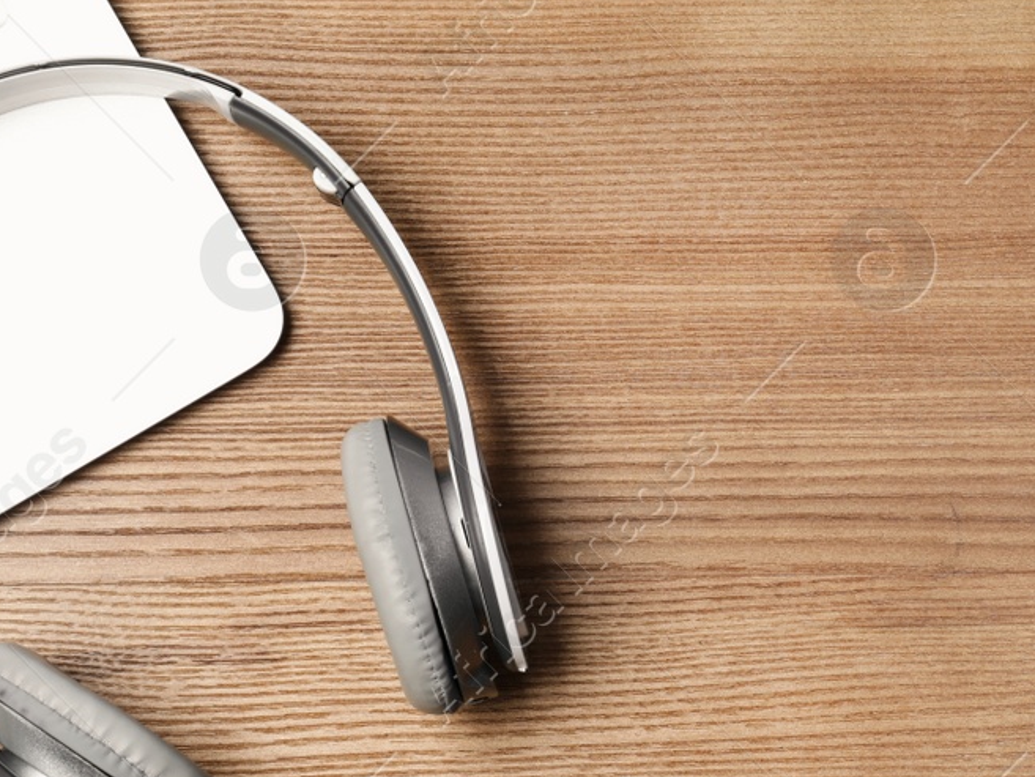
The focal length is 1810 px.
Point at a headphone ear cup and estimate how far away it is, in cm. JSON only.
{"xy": [413, 563], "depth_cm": 38.0}
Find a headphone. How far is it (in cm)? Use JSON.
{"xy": [93, 735], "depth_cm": 37.9}
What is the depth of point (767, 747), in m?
0.421
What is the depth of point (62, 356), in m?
0.411
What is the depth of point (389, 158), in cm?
43.5
